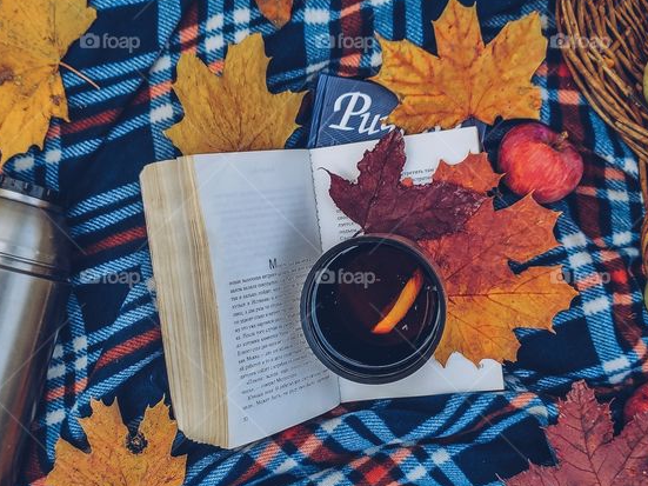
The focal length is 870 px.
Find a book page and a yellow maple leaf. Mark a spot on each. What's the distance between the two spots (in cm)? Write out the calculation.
Book page: pixel (264, 287), depth ≈ 59.3 cm
Yellow maple leaf: pixel (465, 72), depth ≈ 62.4 cm
Offset in the image plane ≈ 20.9 cm
Depth offset = 62.4 − 59.3 = 3.1 cm
Total distance = √(offset in the image plane² + depth offset²) = √(20.9² + 3.1²) = 21.1 cm
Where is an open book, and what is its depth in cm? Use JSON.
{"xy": [261, 279], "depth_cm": 59.1}
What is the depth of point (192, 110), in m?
0.611
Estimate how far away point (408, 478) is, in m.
0.656
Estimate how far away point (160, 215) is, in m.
0.565
